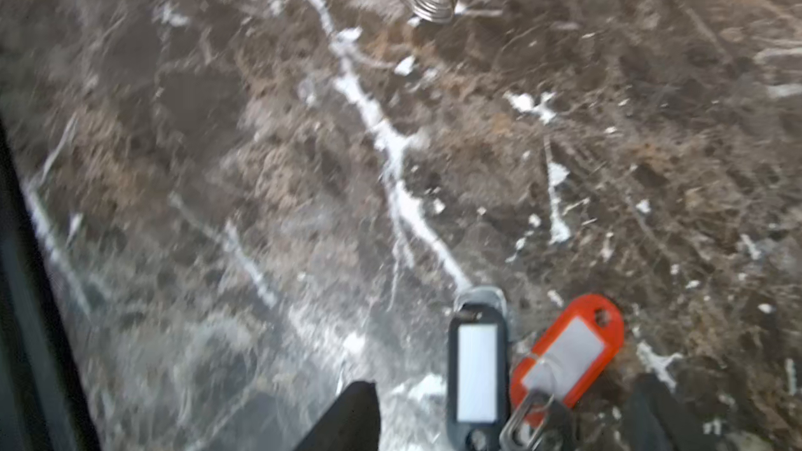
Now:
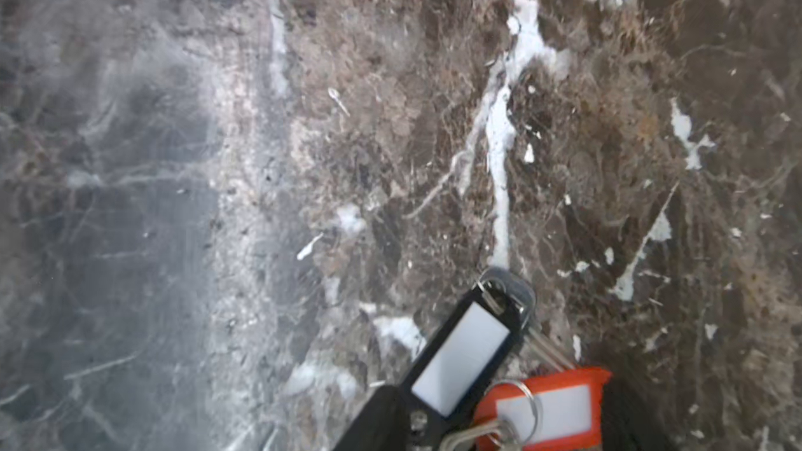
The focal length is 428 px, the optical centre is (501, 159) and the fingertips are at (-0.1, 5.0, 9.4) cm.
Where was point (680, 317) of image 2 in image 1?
[614, 216]
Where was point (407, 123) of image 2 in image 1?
[353, 254]
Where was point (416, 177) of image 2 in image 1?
[378, 281]
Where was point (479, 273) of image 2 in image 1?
[455, 305]
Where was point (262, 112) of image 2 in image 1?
[268, 322]
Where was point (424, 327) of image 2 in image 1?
[442, 371]
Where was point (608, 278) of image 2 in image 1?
[544, 235]
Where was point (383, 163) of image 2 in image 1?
[353, 290]
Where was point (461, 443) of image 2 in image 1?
[514, 430]
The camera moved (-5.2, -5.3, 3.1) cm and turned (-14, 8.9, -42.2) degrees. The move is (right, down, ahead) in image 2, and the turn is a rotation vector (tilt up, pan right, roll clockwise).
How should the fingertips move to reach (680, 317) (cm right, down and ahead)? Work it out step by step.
Match in image 1: (614, 216)
Lens distortion: small
Without the rotation = (614, 216) rotated by (14, -8.9, 42.2) degrees = (521, 155)
Parallax in y = 155 − 317 = -162 px
Pixels from centre = 155 − 159 = -4 px
Depth = (focal length × move down − pixels from centre × move ahead) / parallax = (428 × (-5.3) − (-4) × 3.1) / (-162) = (-2268.4 − (-12.4)) / (-162) = -2256 / (-162) = 13.9 cm
Right of the camera ≈ 5.8 cm
Down from the camera ≈ 4.9 cm
From the fingertips = (right, down, depth) − fingertips = (5.8, 4.9, 13.9) − (-0.1, 5.0, 9.4) = (5.9, -0.1, 4.5) cm
Between the fingers? no
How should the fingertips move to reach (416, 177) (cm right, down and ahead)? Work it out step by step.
Match in image 1: (378, 281)
Lens distortion: small
Without the rotation = (378, 281) rotated by (14, -8.9, 42.2) degrees = (293, 43)
Parallax in y = 43 − 177 = -134 px
Pixels from centre = 43 − 159 = -116 px
Depth = (focal length × move down − pixels from centre × move ahead) / parallax = (428 × (-5.3) − (-116) × 3.1) / (-134) = (-2268.4 − (-359.6)) / (-134) = -1908.8 / (-134) = 14.2 cm
Right of the camera = (x − centre x) × depth / focal length = (416 − 501) × 14.2 / 428 = -2.8 cm
Down from the camera = (y − centre y) × depth / focal length = (177 − 159) × 14.2 / 428 = 0.6 cm
From the fingertips = (right, down, depth) − fingertips = (-2.8, 0.6, 14.2) − (-0.1, 5.0, 9.4) = (-2.7, -4.4, 4.8) cm
Between the fingers? no
